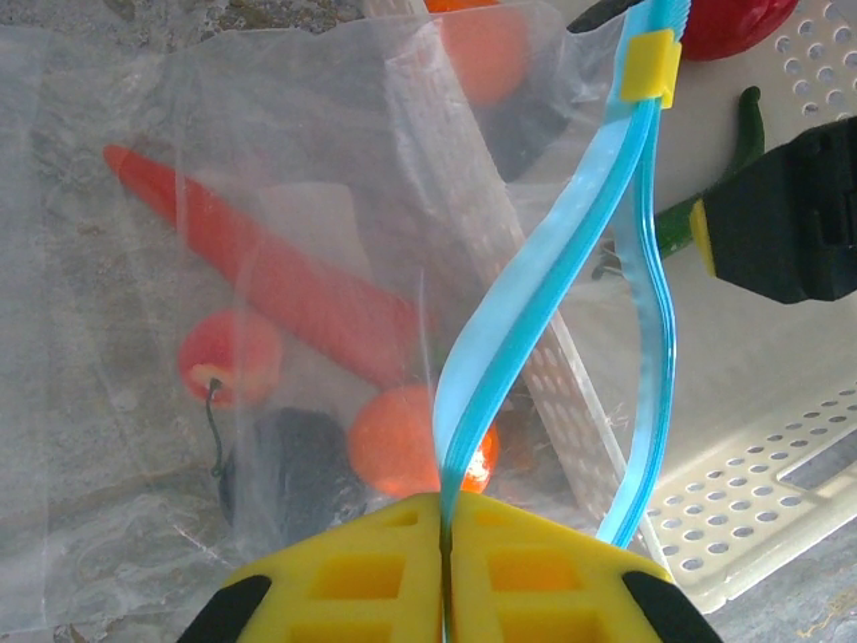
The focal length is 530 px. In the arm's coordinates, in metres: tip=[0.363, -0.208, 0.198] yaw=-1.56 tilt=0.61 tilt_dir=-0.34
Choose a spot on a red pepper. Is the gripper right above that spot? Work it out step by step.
Red pepper: pixel (730, 27)
Where the gripper would land: (363, 435)
Error right in the picture ≈ 0.187 m
Error up in the picture ≈ 0.212 m
Picture right, in the arm's axes = (cos(yaw), sin(yaw)) = (cos(-1.56), sin(-1.56)) = (0.011, -1.000)
Picture up, in the arm's axes = (-sin(yaw), cos(yaw)) = (1.000, 0.011)
Move = error right × picture right + error up × picture up = 0.187 × (0.011, -1.000) + 0.212 × (1.000, 0.011) = (0.214, -0.185) m
Goal = tip + move = (0.363, -0.208) + (0.214, -0.185) = (0.577, -0.393) m
Distance to move = √(0.214² + (-0.185)²) = 0.283 m
Lined up (within 0.02 m)? 0.283 ≥ 0.02, so no
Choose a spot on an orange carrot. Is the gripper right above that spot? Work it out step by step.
Orange carrot: pixel (268, 281)
Where the gripper would land: (363, 435)
Error right in the picture ≈ -0.048 m
Error up in the picture ≈ 0.076 m
Picture right, in the arm's axes = (cos(yaw), sin(yaw)) = (cos(-1.56), sin(-1.56)) = (0.011, -1.000)
Picture up, in the arm's axes = (-sin(yaw), cos(yaw)) = (1.000, 0.011)
Move = error right × picture right + error up × picture up = -0.048 × (0.011, -1.000) + 0.076 × (1.000, 0.011) = (0.075, 0.049) m
Goal = tip + move = (0.363, -0.208) + (0.075, 0.049) = (0.438, -0.159) m
Distance to move = √(0.075² + 0.049²) = 0.090 m
Lined up (within 0.02 m)? 0.090 ≥ 0.02, so no
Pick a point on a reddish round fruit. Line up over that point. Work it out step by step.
Reddish round fruit: pixel (230, 356)
Where the gripper would land: (363, 435)
Error right in the picture ≈ -0.065 m
Error up in the picture ≈ 0.038 m
Picture right, in the arm's axes = (cos(yaw), sin(yaw)) = (cos(-1.56), sin(-1.56)) = (0.011, -1.000)
Picture up, in the arm's axes = (-sin(yaw), cos(yaw)) = (1.000, 0.011)
Move = error right × picture right + error up × picture up = -0.065 × (0.011, -1.000) + 0.038 × (1.000, 0.011) = (0.037, 0.065) m
Goal = tip + move = (0.363, -0.208) + (0.037, 0.065) = (0.400, -0.143) m
Distance to move = √(0.037² + 0.065²) = 0.075 m
Already lined up (within 0.02 m)? 0.075 ≥ 0.02, so no
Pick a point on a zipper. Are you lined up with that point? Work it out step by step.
Zipper: pixel (536, 295)
Where the gripper would land: (363, 435)
Error right in the picture ≈ 0.012 m
Error up in the picture ≈ 0.039 m
Picture right, in the arm's axes = (cos(yaw), sin(yaw)) = (cos(-1.56), sin(-1.56)) = (0.011, -1.000)
Picture up, in the arm's axes = (-sin(yaw), cos(yaw)) = (1.000, 0.011)
Move = error right × picture right + error up × picture up = 0.012 × (0.011, -1.000) + 0.039 × (1.000, 0.011) = (0.039, -0.012) m
Goal = tip + move = (0.363, -0.208) + (0.039, -0.012) = (0.402, -0.220) m
Distance to move = √(0.039² + (-0.012)²) = 0.041 m
Lined up (within 0.02 m)? 0.041 ≥ 0.02, so no
